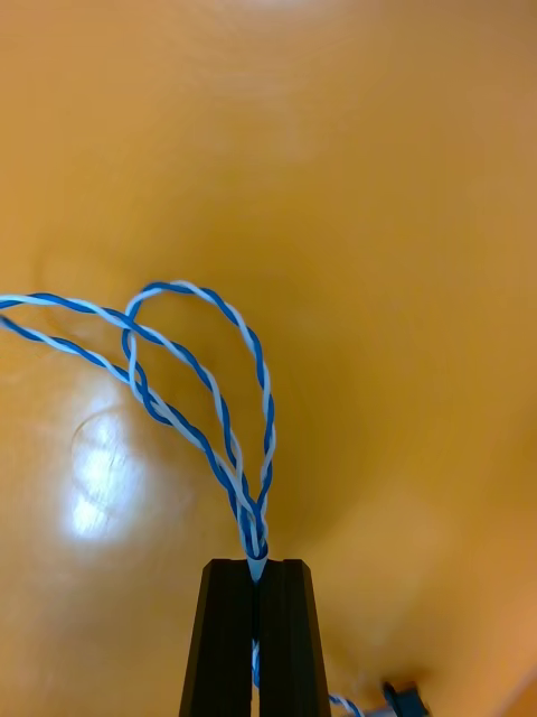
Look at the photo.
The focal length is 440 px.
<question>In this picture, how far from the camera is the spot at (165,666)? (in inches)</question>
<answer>5.4in.</answer>
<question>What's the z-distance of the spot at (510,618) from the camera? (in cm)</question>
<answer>12.8cm.</answer>
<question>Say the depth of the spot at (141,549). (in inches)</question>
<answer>4.7in.</answer>
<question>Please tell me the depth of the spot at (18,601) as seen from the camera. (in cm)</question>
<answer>12.5cm.</answer>
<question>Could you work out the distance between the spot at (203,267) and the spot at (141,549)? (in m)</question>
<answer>0.078m.</answer>
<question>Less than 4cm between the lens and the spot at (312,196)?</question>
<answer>No.</answer>
